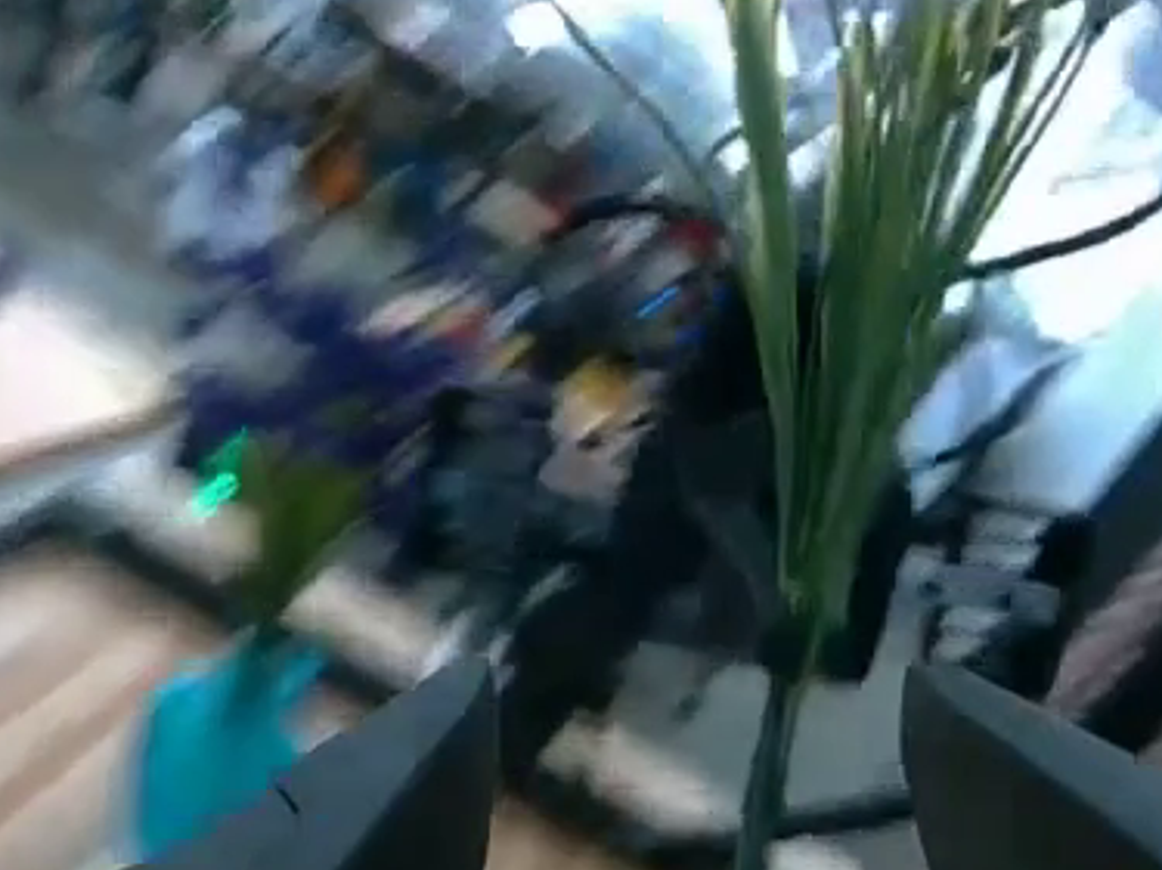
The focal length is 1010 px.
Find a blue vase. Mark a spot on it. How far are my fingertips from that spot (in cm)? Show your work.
Where the fingertips would meet: at (713, 713), depth ≈ 11.0 cm
Blue vase: at (218, 744), depth ≈ 48.7 cm
Forward = object depth − fingertip depth = 48.7 − 11.0 = 37.7 cm
Right of the fingertips ≈ -20.6 cm
Down from the fingertips ≈ 8.2 cm
Total distance = √(forward² + right² + down²) = √(37.7² + (-20.6)² + 8.2²) = 43.7 cm
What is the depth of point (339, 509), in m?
0.442
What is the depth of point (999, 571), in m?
0.288
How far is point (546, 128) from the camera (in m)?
4.446
